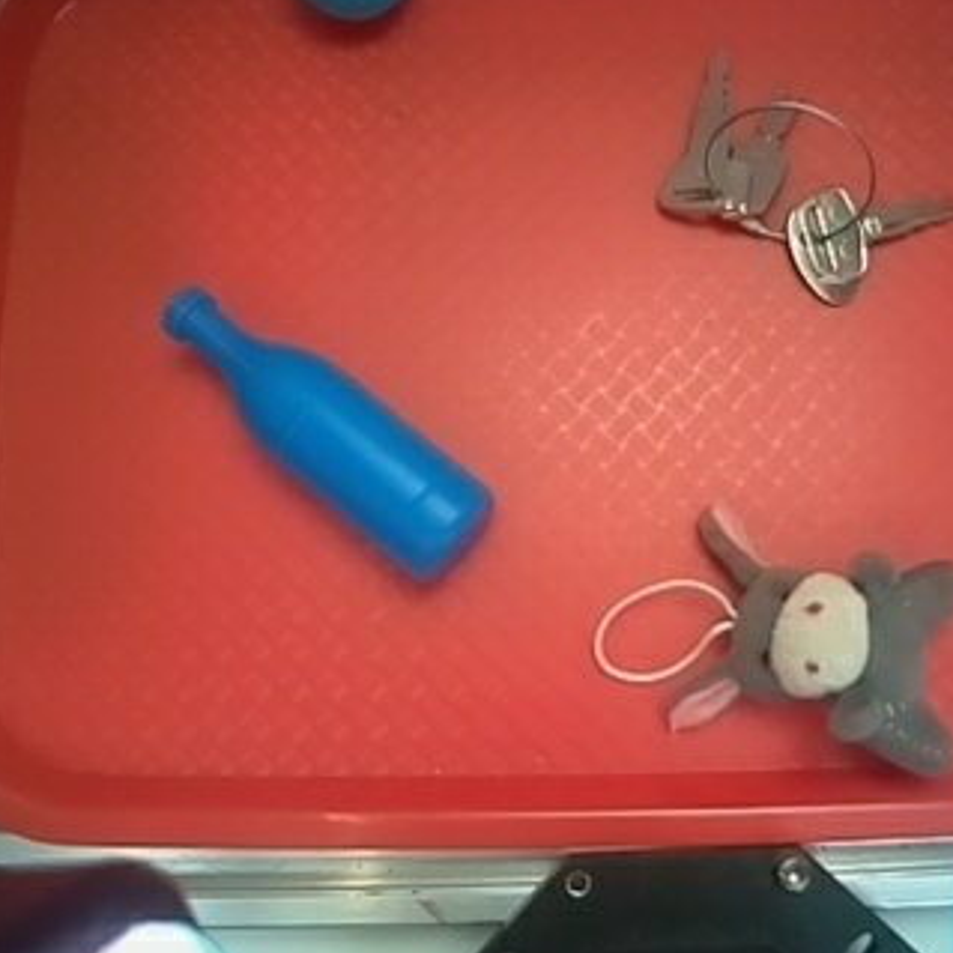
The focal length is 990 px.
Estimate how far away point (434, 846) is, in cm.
26.4
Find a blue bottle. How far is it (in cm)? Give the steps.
Location: (309, 413)
Edge pixels: (284, 465), (355, 384)
Size in the image = sqrt((355 - 284)**2 + (465 - 384)**2) = 108 px
Real size ~ 3.0 cm
Depth = focal length * real size / size in the image = 990 * 3.0 / 108 = 27.5 cm
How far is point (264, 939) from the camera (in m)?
0.275
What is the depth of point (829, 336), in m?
0.289
